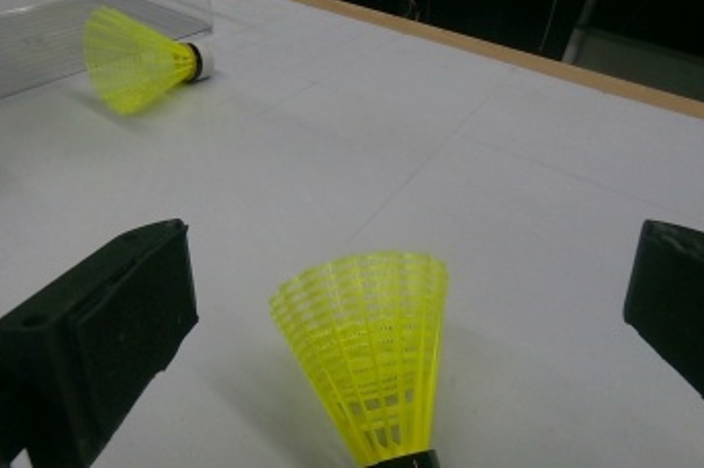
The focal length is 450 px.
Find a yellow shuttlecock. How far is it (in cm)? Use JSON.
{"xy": [359, 309], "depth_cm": 13.3}
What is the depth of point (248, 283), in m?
0.198
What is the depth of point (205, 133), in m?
0.284
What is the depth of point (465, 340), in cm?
18.6
